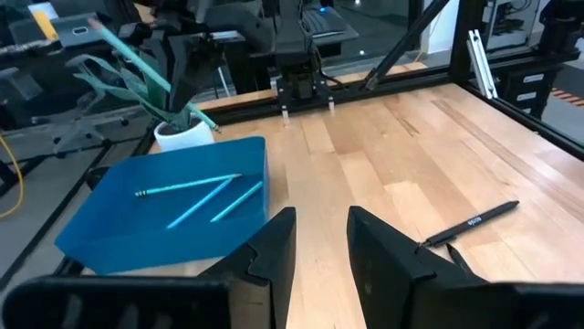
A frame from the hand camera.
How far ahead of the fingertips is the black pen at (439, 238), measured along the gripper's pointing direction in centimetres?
19.6 centimetres.

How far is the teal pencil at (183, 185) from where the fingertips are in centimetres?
44.7 centimetres.

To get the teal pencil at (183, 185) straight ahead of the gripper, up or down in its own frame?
Down.

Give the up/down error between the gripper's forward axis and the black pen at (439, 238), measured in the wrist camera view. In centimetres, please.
Down: 13.9 centimetres.

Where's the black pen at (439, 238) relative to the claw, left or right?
Right.

